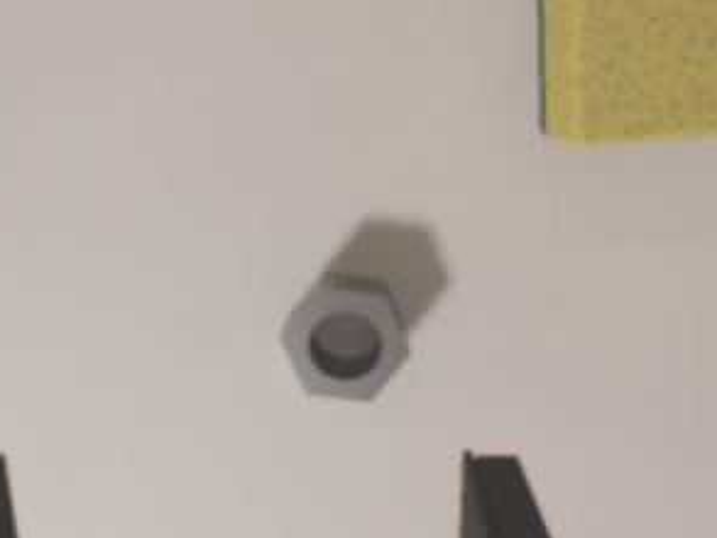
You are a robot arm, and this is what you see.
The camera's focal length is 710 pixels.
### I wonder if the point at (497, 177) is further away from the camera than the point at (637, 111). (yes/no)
Yes.

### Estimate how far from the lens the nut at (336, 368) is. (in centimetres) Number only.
20.7

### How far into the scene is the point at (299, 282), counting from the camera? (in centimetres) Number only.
21.0

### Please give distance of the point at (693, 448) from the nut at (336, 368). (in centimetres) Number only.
11.7

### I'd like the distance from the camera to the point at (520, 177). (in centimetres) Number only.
20.0

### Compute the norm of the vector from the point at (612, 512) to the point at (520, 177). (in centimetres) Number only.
11.5

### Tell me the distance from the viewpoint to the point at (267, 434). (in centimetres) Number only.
22.3

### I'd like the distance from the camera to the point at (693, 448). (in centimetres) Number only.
22.2

